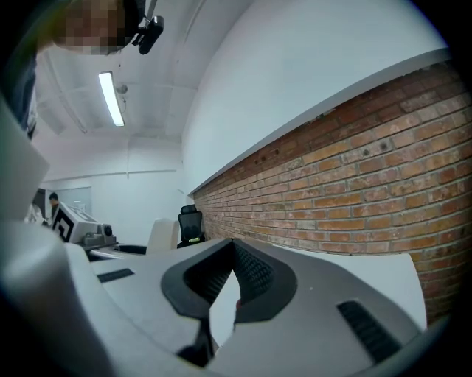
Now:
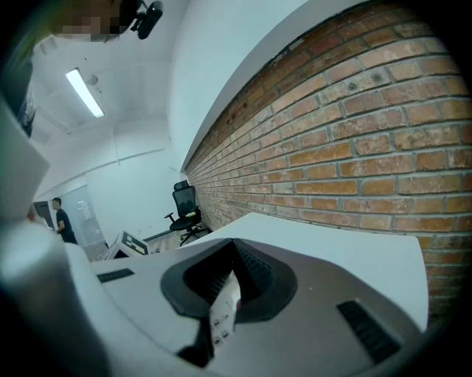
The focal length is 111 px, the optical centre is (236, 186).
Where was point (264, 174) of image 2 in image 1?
[289, 211]
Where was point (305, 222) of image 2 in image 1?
[324, 252]
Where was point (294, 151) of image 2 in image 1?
[319, 196]
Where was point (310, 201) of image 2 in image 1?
[329, 235]
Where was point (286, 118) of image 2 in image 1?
[314, 170]
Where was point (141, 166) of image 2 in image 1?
[150, 183]
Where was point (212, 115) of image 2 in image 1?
[245, 154]
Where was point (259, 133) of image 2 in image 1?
[288, 178]
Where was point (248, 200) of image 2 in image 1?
[269, 233]
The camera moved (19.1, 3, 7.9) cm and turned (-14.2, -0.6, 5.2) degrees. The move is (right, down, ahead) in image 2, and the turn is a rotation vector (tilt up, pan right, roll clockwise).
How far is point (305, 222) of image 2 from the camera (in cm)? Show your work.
Same point in image 1: (324, 252)
Lens distortion: too large to triangulate
Estimated depth: about 43.0 cm
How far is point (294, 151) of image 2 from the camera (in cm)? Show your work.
Same point in image 1: (319, 196)
Lens distortion: too large to triangulate
Estimated depth: about 39.2 cm
